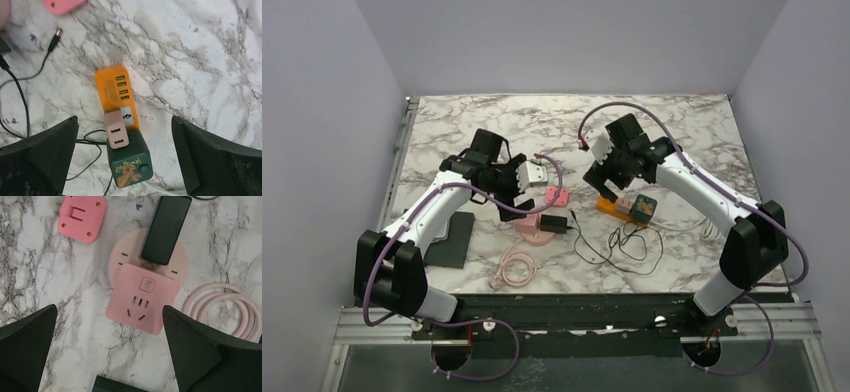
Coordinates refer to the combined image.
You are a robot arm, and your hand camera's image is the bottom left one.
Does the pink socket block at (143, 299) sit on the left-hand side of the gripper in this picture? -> No.
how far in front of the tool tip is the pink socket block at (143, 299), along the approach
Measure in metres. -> 0.022 m.
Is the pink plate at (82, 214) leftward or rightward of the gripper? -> Left.
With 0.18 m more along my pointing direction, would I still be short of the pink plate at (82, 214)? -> No.
